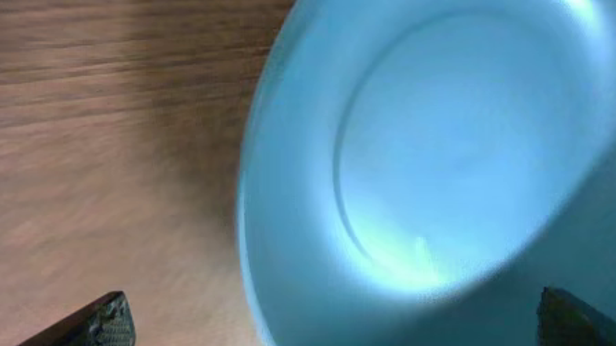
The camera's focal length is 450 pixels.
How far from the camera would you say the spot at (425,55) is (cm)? 17.1 cm
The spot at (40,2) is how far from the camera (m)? 0.131 m
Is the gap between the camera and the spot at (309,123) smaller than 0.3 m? Yep
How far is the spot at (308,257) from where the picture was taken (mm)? 164 mm
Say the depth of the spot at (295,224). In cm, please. 16.0 cm
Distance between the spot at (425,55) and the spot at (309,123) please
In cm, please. 5.4 cm
